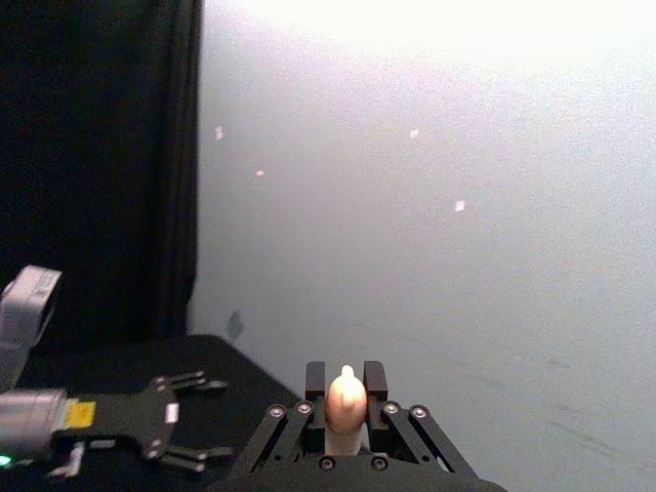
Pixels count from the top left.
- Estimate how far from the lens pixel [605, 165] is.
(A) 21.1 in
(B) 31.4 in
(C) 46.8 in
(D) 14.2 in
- D
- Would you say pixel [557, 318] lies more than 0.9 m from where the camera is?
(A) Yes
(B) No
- B
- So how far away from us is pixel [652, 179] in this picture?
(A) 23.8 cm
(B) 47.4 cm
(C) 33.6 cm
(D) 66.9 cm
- C
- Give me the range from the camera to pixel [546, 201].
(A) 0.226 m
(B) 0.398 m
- B
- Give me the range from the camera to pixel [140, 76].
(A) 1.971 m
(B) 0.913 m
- B
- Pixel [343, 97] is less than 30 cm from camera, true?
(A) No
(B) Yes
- A
